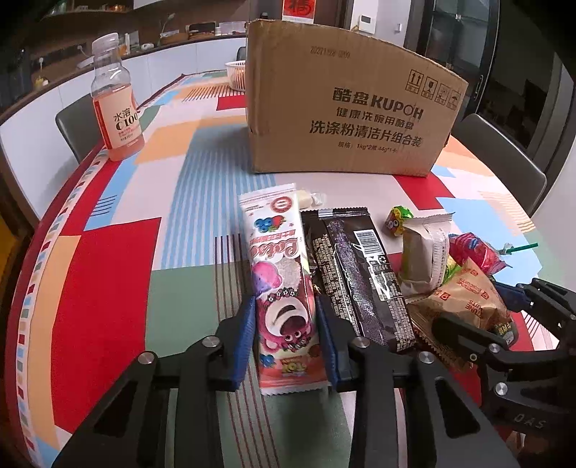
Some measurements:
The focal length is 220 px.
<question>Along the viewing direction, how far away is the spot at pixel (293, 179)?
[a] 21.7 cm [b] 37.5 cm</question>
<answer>a</answer>
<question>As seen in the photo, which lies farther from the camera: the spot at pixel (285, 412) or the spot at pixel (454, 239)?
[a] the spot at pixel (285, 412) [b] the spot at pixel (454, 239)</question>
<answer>b</answer>
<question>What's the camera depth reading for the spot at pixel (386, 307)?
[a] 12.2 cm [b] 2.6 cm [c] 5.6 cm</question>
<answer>a</answer>
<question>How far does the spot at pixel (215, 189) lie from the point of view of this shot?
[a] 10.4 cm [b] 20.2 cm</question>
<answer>b</answer>
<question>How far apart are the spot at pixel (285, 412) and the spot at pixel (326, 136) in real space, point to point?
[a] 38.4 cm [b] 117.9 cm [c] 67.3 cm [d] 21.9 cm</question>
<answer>d</answer>
